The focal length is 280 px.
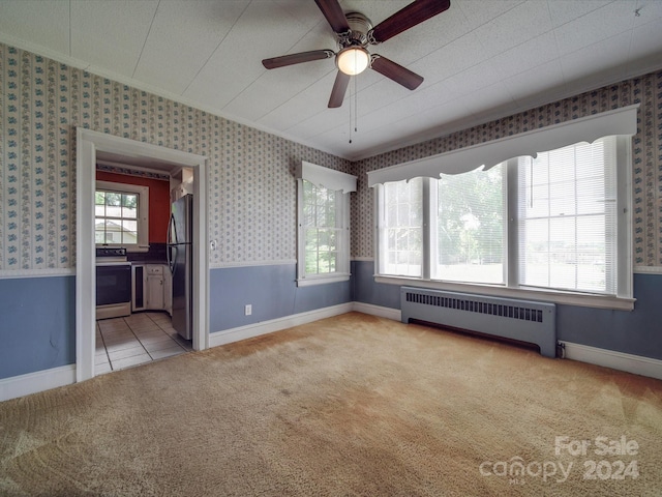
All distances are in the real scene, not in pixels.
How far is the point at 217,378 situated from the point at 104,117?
2.41m

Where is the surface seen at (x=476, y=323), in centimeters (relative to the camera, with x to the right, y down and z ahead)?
(169, 87, 320)

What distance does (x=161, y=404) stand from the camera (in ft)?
6.23

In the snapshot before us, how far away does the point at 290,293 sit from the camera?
146 inches

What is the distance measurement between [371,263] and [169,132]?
122 inches

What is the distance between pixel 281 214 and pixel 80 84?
7.07ft

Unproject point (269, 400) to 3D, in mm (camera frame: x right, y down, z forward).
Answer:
(-437, 1076, 1957)

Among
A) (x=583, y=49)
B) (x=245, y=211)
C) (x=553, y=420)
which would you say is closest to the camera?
(x=553, y=420)

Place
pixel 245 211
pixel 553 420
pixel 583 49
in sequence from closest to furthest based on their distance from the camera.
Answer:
pixel 553 420, pixel 583 49, pixel 245 211

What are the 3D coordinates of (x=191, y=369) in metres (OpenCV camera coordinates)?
(-1.24, 1.08, 2.46)

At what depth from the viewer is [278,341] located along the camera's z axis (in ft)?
10.3

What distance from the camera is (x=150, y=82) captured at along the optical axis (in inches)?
97.3

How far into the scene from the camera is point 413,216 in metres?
3.87

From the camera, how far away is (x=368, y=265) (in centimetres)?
438

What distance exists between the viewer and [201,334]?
292 cm

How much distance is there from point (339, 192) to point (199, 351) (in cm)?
295

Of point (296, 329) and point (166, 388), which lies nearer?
point (166, 388)

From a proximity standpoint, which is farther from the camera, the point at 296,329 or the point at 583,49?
the point at 296,329

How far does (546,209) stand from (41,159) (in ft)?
14.6

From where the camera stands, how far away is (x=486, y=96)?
270 cm

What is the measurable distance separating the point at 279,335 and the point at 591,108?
12.7 feet

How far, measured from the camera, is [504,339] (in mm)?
3086

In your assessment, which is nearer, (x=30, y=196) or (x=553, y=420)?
(x=553, y=420)
